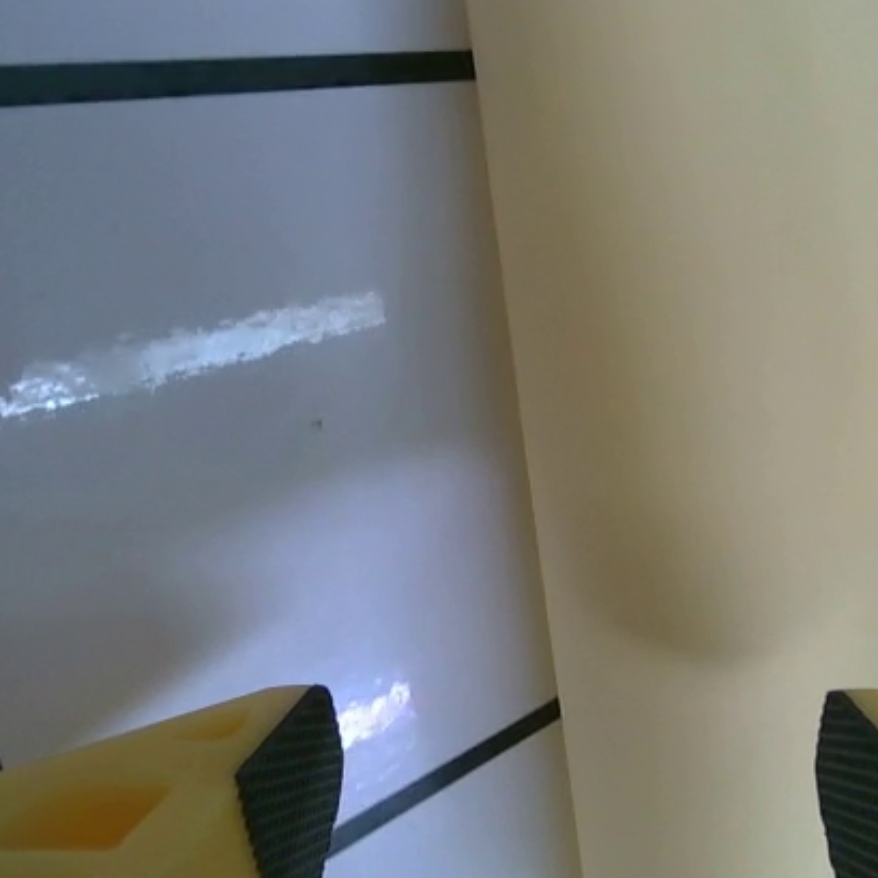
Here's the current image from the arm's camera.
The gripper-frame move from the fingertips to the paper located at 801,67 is 30 mm right, 64 mm up and 53 mm forward.
